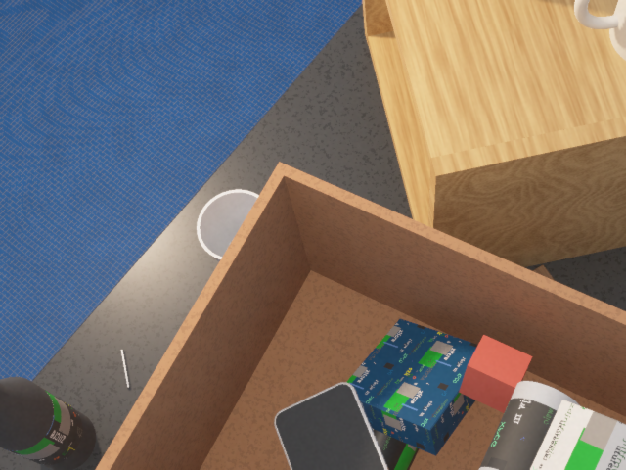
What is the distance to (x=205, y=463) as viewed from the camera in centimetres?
86.5

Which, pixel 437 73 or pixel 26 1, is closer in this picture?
pixel 437 73

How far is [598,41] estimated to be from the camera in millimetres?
722

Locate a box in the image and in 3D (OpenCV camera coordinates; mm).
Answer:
(415, 385), at (88, 129, 764)

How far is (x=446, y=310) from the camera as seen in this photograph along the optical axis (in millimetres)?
832

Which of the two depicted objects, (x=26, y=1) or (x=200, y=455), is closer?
(x=200, y=455)

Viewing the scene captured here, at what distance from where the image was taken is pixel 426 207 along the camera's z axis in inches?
36.80

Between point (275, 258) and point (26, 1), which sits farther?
point (26, 1)

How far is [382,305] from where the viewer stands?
2.989 ft

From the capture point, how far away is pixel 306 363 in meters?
0.895

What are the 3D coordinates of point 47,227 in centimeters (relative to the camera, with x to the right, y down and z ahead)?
(-54.7, -1.5, 183.9)

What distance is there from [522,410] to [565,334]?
9.7 cm

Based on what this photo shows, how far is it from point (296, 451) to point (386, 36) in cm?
49.8

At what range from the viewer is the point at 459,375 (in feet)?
2.500

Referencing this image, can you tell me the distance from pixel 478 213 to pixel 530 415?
0.612 ft

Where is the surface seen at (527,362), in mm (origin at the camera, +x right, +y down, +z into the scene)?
(174, 104, 725)

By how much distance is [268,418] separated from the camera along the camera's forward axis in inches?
34.51

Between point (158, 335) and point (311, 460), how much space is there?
24.8cm
